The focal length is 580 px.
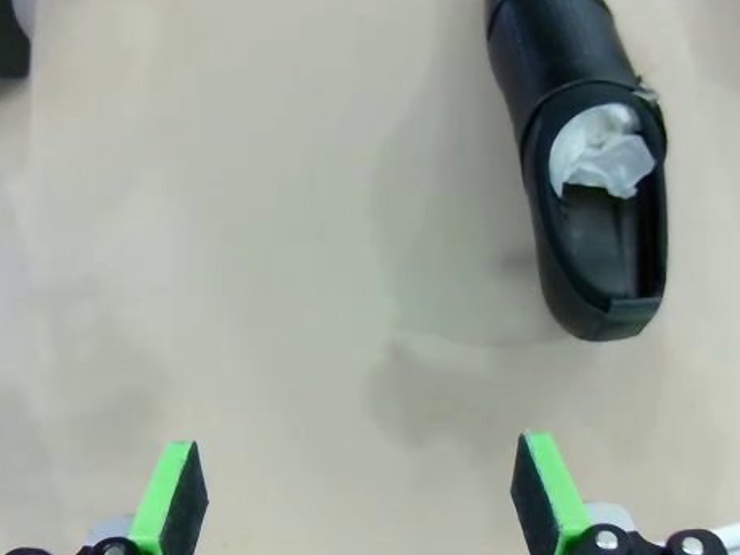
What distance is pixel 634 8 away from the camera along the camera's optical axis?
1.147 ft

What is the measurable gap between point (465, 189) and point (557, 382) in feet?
0.442

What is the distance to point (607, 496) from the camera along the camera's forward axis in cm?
34.4

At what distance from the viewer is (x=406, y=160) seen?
370mm

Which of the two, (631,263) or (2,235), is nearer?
(631,263)

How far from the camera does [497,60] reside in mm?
337

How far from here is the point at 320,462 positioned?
37.1 centimetres

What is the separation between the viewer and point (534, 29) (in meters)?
0.306

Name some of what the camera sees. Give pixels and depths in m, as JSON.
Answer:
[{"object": "bench", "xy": [317, 290], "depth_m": 0.375}]

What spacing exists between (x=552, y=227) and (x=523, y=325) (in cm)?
9.7

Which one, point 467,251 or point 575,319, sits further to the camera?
point 467,251

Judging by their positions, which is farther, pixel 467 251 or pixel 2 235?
pixel 2 235

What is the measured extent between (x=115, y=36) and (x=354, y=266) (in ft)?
0.878

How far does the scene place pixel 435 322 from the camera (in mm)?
364

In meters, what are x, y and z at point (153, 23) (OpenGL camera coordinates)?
(-0.165, 0.197, -0.400)

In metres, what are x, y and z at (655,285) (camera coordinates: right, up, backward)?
(0.139, -0.004, -0.261)

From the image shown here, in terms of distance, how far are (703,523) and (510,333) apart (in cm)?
19.6

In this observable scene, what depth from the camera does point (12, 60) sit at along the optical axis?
0.394 m
